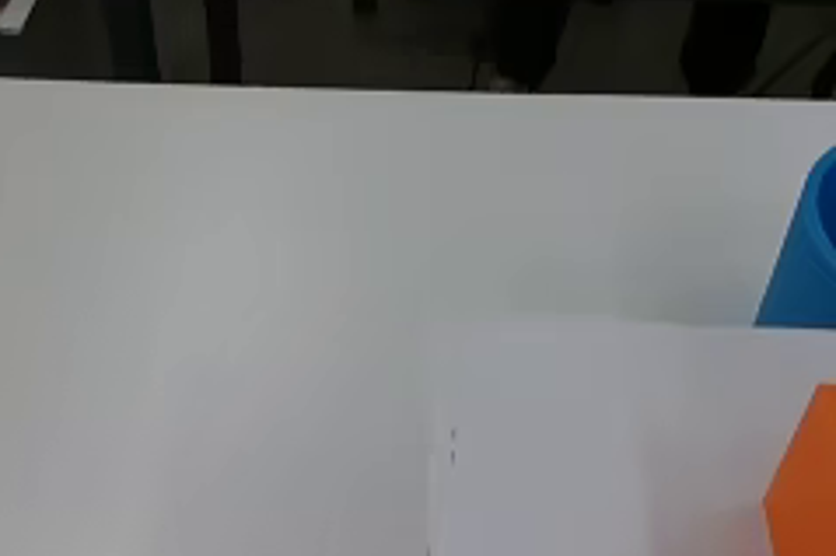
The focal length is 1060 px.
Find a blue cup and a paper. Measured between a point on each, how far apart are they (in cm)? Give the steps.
Blue cup: pixel (799, 298), depth ≈ 51.5 cm
Paper: pixel (610, 452), depth ≈ 31.7 cm
Offset in the image plane ≈ 15.6 cm
Depth offset = 51.5 − 31.7 = 19.8 cm
Distance = √(offset in the image plane² + depth offset²) = √(15.6² + 19.8²) = 25.2 cm
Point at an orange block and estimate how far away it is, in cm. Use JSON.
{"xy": [802, 491], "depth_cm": 27.8}
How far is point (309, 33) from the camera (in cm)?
262.8
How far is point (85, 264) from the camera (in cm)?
63.9
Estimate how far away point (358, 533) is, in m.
0.496
